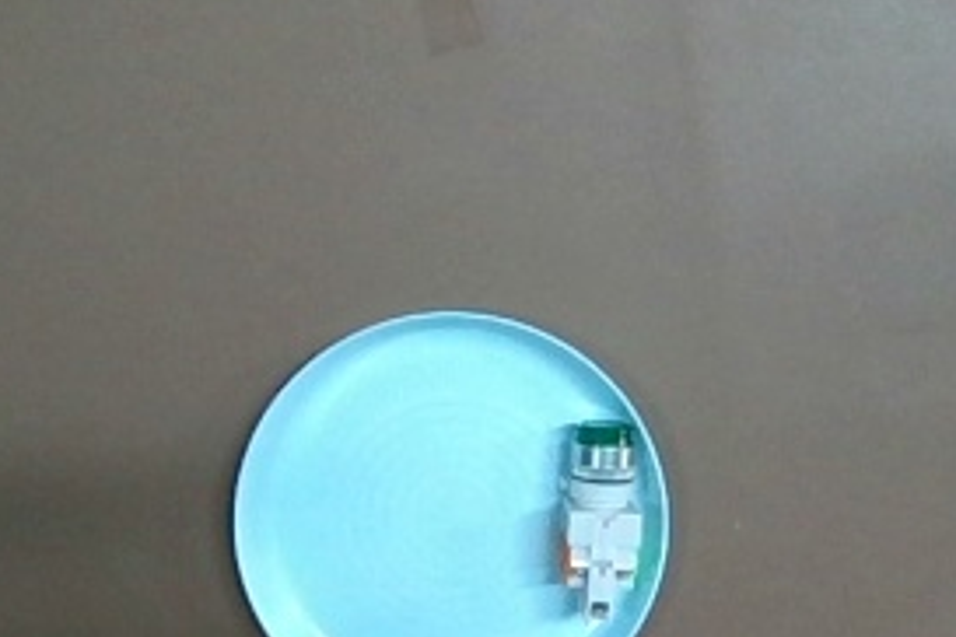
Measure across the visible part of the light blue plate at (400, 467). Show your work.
Real size ≈ 18.4 cm
Opposite edges: (236, 523), (667, 523)
Size in the image = 667 − 236 = 431 px
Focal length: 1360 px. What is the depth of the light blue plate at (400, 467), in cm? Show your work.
Distance = focal length × real size ÷ size in the image = 1360 × 18.4 ÷ 431 = 58.1 cm
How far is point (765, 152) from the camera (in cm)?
57.5
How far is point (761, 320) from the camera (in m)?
0.58
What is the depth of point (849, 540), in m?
0.60
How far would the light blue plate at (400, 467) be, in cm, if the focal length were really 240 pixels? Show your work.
Distance = focal length × real size ÷ size in the image = 240 × 18.4 ÷ 431 = 10.2 cm
